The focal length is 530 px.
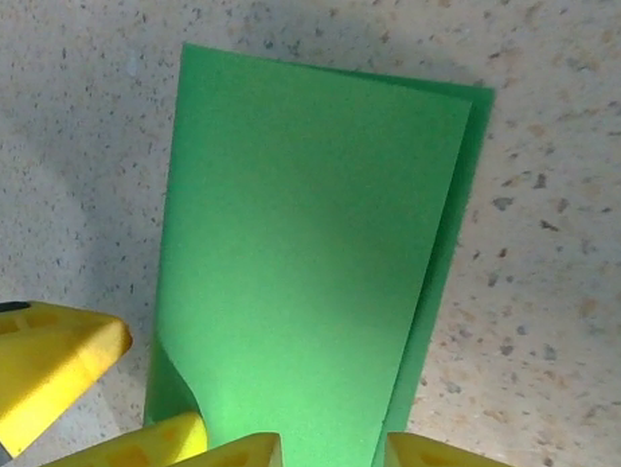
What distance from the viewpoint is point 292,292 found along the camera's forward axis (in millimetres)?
151

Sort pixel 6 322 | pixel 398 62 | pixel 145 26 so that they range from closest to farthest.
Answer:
pixel 398 62 < pixel 6 322 < pixel 145 26

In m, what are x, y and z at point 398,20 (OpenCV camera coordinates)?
(0.023, -0.056, 0.141)

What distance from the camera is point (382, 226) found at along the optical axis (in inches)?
5.45

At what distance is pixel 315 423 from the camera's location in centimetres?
15.4

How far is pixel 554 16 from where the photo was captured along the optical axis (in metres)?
0.115

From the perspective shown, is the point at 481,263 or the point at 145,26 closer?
the point at 481,263

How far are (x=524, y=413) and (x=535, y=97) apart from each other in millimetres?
73

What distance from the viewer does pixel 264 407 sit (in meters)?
0.160

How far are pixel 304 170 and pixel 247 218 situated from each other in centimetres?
2.3

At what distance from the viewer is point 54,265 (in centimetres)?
28.4

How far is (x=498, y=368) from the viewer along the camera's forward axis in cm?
12.5

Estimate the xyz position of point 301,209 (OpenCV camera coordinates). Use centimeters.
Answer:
(-0.2, -0.7, 14.7)

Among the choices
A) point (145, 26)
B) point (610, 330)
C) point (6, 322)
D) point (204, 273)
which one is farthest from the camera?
point (145, 26)

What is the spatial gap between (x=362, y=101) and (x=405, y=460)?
3.62 inches

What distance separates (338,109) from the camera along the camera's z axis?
0.462 feet

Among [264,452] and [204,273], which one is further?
[204,273]

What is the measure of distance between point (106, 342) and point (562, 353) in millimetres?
162

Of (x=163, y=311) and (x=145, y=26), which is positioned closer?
(x=163, y=311)

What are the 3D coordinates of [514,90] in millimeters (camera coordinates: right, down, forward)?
(47, -33, 121)

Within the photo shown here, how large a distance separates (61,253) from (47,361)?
0.331 feet

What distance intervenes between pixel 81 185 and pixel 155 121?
0.068m

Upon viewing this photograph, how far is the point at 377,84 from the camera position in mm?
136
